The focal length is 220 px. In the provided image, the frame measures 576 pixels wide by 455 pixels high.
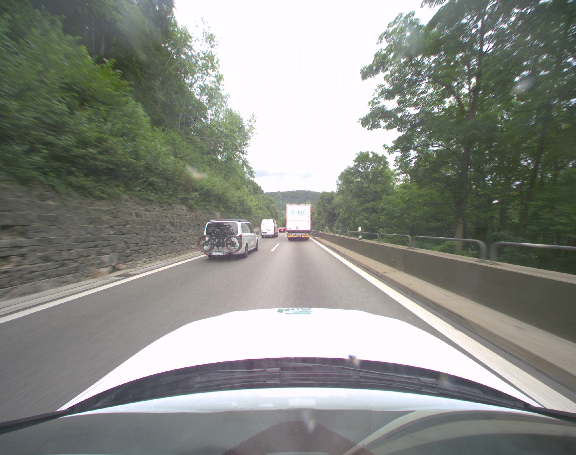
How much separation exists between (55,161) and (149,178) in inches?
156

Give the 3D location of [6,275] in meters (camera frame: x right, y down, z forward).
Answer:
(-6.03, 1.03, 4.55)

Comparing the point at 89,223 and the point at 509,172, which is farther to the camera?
the point at 509,172

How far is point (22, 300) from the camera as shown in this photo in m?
4.54

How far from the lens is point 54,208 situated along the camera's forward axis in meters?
5.87

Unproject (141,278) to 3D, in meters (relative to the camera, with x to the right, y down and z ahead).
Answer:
(-4.63, 1.57, 6.63)

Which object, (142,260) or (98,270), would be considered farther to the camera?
(142,260)

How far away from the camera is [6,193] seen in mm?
4909

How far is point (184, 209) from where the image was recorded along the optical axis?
13252mm

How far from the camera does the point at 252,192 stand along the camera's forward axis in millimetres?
50253

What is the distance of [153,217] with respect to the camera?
9941 millimetres

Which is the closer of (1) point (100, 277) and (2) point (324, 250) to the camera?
(1) point (100, 277)

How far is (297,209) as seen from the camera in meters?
21.8

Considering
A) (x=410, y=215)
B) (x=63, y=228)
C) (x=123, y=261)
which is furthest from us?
(x=410, y=215)

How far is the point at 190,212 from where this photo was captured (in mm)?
13930

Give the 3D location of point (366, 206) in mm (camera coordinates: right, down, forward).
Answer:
(7791, -2081, 22498)

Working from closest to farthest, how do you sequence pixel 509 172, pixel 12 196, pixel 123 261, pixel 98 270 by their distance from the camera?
1. pixel 12 196
2. pixel 98 270
3. pixel 123 261
4. pixel 509 172

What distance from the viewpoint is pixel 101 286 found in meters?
5.62

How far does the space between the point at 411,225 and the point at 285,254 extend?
1314 cm

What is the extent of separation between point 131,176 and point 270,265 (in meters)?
7.22

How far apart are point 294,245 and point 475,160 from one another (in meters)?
12.2

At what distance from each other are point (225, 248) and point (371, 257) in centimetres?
618

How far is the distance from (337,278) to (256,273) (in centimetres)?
262
